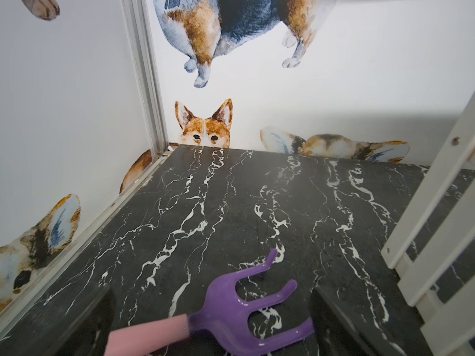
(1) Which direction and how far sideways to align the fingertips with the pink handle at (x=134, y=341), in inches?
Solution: 2.5 in to the left
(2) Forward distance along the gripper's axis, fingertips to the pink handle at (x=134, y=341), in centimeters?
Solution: About 3.3 cm
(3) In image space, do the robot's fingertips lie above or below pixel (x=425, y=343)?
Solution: Above
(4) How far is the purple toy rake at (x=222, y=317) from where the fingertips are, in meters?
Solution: About 0.112 m
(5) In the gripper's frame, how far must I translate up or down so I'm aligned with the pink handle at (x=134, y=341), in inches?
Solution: 3.9 in down
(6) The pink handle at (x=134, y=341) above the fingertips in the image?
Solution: No
